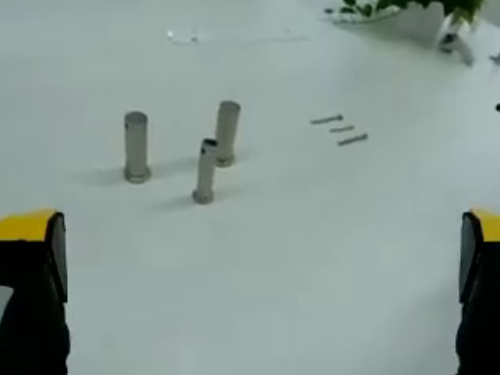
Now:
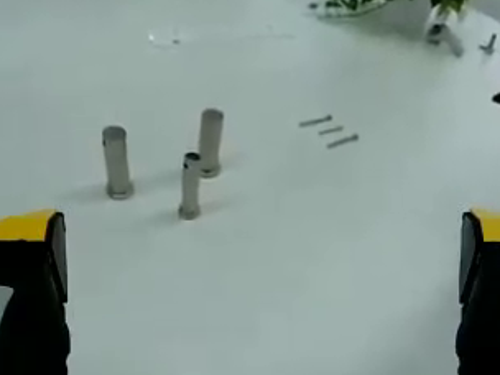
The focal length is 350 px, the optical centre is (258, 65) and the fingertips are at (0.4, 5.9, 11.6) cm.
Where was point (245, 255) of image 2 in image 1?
[255, 241]
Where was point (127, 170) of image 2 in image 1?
[145, 154]
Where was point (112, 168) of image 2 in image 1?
[131, 152]
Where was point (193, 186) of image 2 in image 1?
[208, 173]
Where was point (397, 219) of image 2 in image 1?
[401, 216]
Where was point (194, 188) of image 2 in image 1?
[209, 175]
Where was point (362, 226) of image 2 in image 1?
[368, 220]
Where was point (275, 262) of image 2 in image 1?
[283, 249]
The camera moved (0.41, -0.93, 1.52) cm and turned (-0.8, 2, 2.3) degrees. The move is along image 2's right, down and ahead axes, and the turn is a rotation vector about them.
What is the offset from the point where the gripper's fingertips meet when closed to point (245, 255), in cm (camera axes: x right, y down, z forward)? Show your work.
Match in image 1: (255, 241)
Lens distortion: too large to triangulate
Estimated depth ≈ 24.4 cm
Right of the camera ≈ -1.0 cm
Down from the camera ≈ 14.8 cm
From the fingertips = (right, down, depth) - fingertips = (-1.0, 14.8, 24.4) - (0.4, 5.9, 11.6) = (-1.4, 8.9, 12.8) cm
Between the fingers? no
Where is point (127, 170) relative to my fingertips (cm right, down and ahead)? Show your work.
Match in image 1: (145, 154)
Lens distortion: too large to triangulate
Estimated depth ≈ 26.7 cm
Right of the camera ≈ -10.8 cm
Down from the camera ≈ 8.7 cm
From the fingertips = (right, down, depth) - fingertips = (-10.8, 8.7, 26.7) - (0.4, 5.9, 11.6) = (-11.2, 2.8, 15.1) cm
Between the fingers? no
